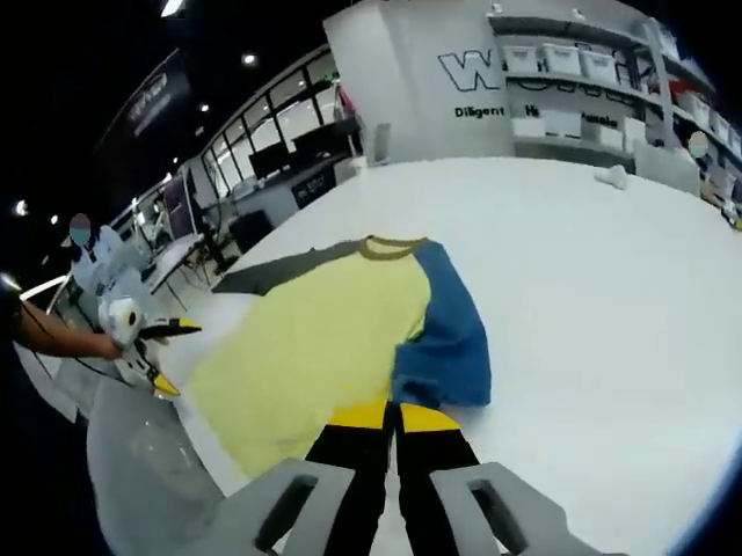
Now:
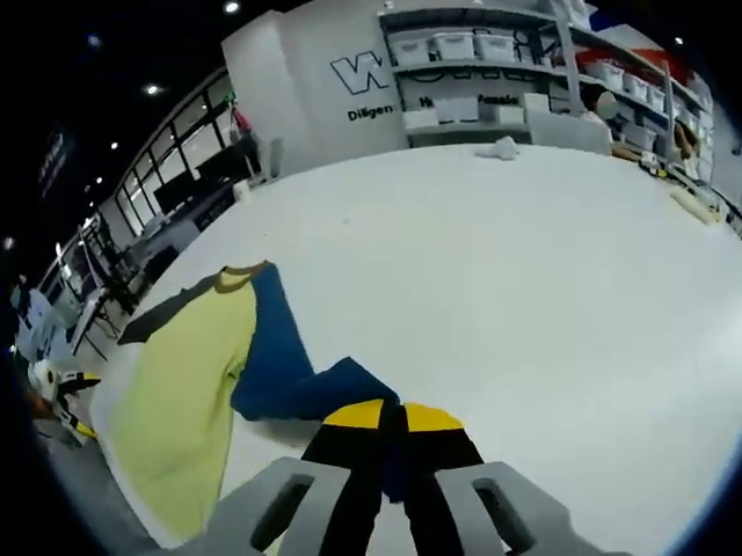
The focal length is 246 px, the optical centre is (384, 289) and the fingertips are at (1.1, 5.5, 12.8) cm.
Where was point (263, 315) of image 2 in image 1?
[439, 288]
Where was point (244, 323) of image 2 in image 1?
[413, 294]
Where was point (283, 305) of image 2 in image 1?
[458, 283]
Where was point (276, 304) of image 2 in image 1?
[450, 280]
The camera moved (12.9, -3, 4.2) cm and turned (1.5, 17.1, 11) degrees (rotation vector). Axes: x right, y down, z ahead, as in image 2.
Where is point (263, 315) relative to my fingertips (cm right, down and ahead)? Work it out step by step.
Match in image 1: (439, 288)
Lens distortion: too large to triangulate
Depth ~ 28.5 cm
Right of the camera ~ -15.4 cm
Down from the camera ~ 3.3 cm
Offset = (right, down, depth) - fingertips = (-15.4, 3.3, 28.5) - (1.1, 5.5, 12.8) = (-16.5, -2.2, 15.7) cm
Between the fingers? no
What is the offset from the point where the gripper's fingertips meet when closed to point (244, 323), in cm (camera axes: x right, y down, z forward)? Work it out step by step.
Match in image 1: (413, 294)
Lens distortion: too large to triangulate
Depth ~ 28.6 cm
Right of the camera ~ -18.7 cm
Down from the camera ~ 4.6 cm
Offset = (right, down, depth) - fingertips = (-18.7, 4.6, 28.6) - (1.1, 5.5, 12.8) = (-19.8, -0.9, 15.8) cm
Between the fingers? no
